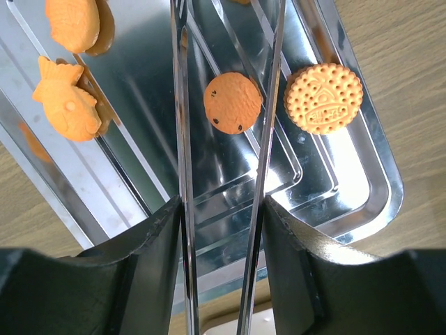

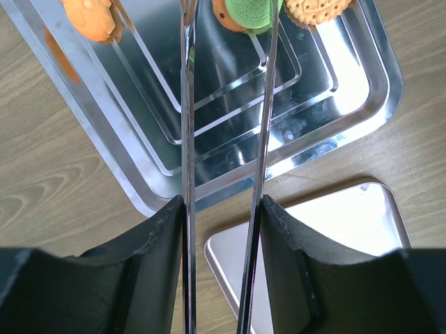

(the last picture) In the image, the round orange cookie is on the left.
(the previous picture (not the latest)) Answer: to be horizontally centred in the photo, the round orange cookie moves left.
